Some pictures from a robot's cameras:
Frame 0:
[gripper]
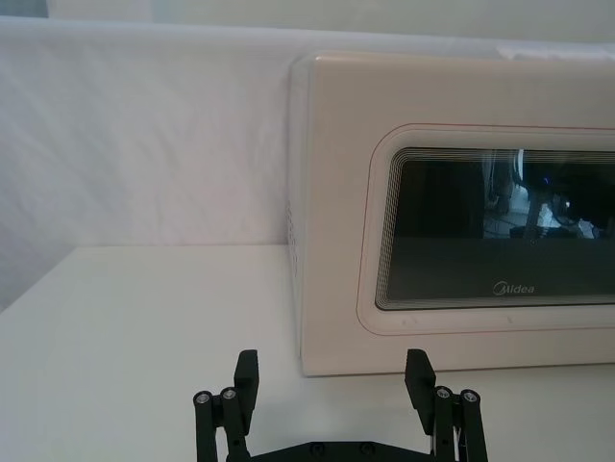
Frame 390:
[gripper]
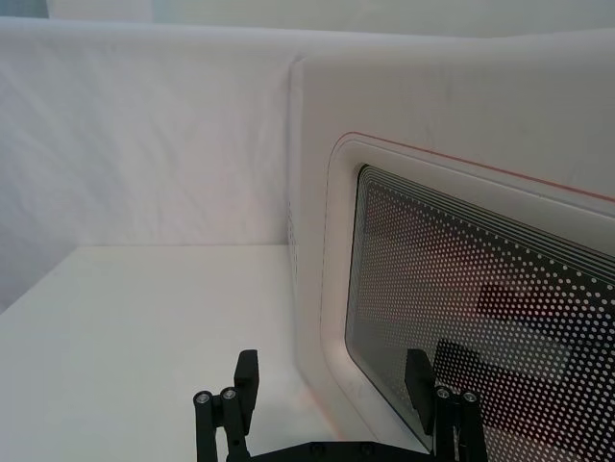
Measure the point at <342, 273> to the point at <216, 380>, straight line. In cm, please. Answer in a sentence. The real-world distance between the point at <342, 273> and the point at <216, 380> is approximately 15.1 cm.
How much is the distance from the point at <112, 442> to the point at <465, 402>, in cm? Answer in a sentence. Between the point at <112, 442> and the point at <465, 402>, the distance is 24.3 cm.
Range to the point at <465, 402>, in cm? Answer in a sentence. From the look of it, the point at <465, 402> is 15.0 cm from the camera.
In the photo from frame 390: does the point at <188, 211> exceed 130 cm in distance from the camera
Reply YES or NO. NO
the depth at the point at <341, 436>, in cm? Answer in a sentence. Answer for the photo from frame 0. Looking through the camera, the point at <341, 436> is about 26.8 cm away.
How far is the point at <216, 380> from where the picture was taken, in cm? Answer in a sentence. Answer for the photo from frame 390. The point at <216, 380> has a depth from the camera of 32.0 cm.
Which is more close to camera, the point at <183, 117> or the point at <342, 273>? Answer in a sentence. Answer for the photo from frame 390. For the point at <183, 117> versus the point at <342, 273>, closer to the camera is the point at <342, 273>.
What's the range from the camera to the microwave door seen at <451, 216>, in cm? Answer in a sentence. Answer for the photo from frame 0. Relative to the camera, the microwave door seen at <451, 216> sits at a depth of 26.9 cm.
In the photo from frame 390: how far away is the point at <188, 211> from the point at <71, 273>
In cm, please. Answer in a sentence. A string stretched from the point at <71, 273> to the point at <188, 211> would measure 16.7 cm.
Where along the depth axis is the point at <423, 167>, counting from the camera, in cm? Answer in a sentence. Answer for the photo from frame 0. From the lens, the point at <423, 167> is about 24.9 cm away.
